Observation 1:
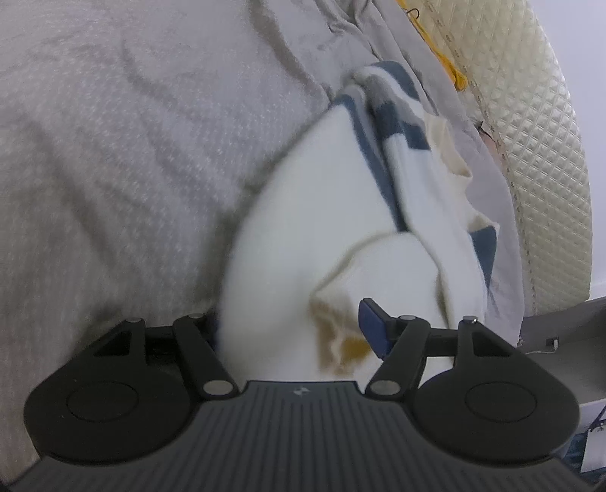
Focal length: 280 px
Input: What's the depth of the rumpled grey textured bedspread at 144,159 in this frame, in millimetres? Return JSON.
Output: {"result_mm": 132}
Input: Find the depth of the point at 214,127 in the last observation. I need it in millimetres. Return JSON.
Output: {"result_mm": 175}
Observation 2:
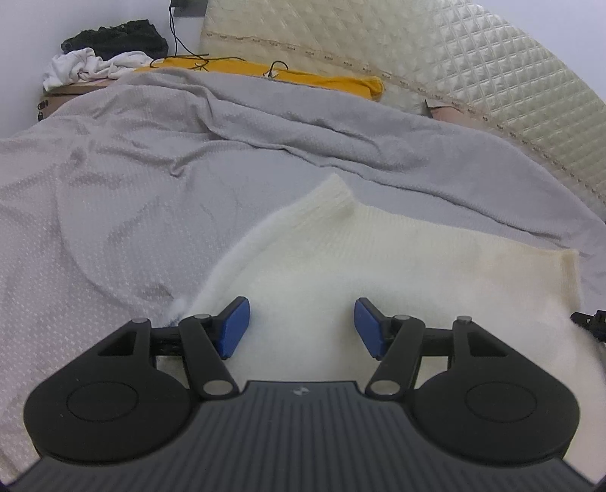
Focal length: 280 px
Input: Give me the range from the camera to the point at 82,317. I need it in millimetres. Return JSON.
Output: {"result_mm": 146}
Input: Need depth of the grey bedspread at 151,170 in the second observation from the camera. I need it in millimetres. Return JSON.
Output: {"result_mm": 288}
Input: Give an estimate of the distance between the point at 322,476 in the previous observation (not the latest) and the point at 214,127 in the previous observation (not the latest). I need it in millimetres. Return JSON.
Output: {"result_mm": 191}
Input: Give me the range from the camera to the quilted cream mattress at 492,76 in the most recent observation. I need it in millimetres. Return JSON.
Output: {"result_mm": 630}
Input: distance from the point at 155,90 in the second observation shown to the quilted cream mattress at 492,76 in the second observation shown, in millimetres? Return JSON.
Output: {"result_mm": 920}
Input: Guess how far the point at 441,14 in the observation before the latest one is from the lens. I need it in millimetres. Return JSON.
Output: {"result_mm": 639}
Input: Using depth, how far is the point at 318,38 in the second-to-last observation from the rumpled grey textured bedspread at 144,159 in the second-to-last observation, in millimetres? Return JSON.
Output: {"result_mm": 289}
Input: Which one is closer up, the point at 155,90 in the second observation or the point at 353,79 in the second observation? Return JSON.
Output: {"result": "point at 155,90 in the second observation"}
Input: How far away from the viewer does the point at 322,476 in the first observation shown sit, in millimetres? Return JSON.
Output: {"result_mm": 36}
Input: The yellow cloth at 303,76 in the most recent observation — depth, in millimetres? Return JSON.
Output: {"result_mm": 677}
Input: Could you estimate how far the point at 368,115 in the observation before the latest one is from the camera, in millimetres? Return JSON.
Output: {"result_mm": 293}
